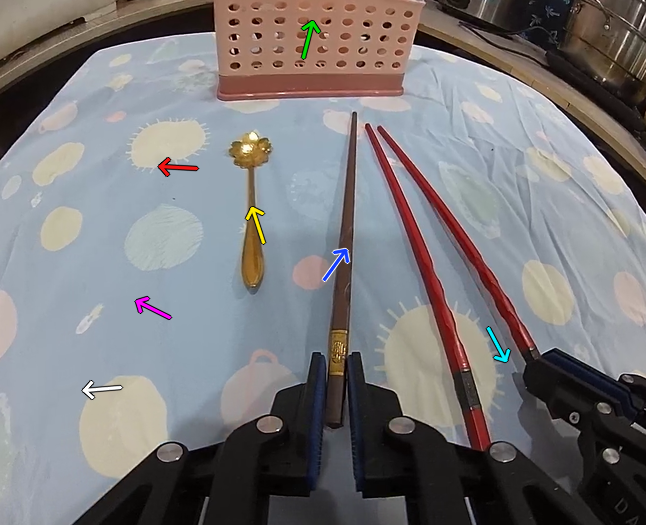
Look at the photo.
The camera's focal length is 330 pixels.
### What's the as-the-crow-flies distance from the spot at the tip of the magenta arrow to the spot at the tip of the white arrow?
~52 mm.

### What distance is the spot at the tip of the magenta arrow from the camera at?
~142 mm.

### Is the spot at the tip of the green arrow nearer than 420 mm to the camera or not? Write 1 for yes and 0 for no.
1

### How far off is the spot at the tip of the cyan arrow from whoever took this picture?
~141 mm.

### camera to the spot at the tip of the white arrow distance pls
~110 mm.

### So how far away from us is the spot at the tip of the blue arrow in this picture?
~169 mm.

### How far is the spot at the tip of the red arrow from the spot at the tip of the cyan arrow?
~243 mm.

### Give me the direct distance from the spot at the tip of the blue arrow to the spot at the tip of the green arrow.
~201 mm.

